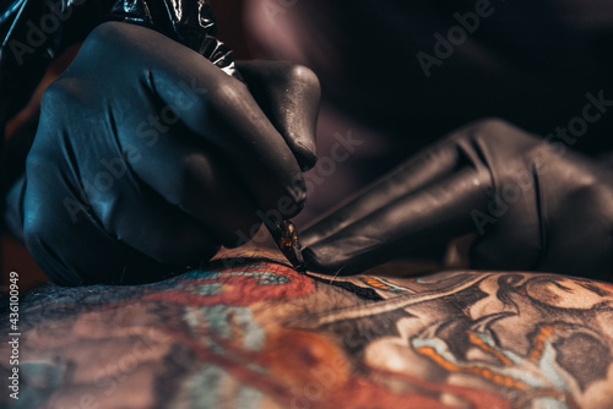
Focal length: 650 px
Prompt: need distance the surface at column 543, row 299 to the black latex glove at column 159, row 157
I need it in m. Tell me briefly.
Response: Just about 0.138 metres.

Prompt: From the camera's point of view, is the surface at column 215, row 326 or the metal tip of tattoo machine farther away? Answer in a sentence.
Response: It would be the metal tip of tattoo machine.

Prompt: What's the distance from my viewpoint to the black latex glove at column 159, row 157 (m)? Answer in a sentence.
Response: The depth is 0.213 metres.

Prompt: Depth of the surface at column 521, row 222 from the viewer (m)? Tell me briefly.
Response: Maybe 0.278 metres.

Prompt: Is the surface at column 543, row 299 farther from the camera than the surface at column 4, row 96, or is it the other way around? Answer in a sentence.
Response: The surface at column 4, row 96 is farther.

Prompt: Please estimate how far the metal tip of tattoo machine at column 287, row 243 lies from the surface at column 215, row 326. I need it in m. Tell me briefly.
Response: Best guess: 0.056 metres.

Prompt: I'd like to know the distance between the surface at column 521, row 222 and the surface at column 4, row 96. I need it in m. Tell me briefly.
Response: Just about 0.225 metres.

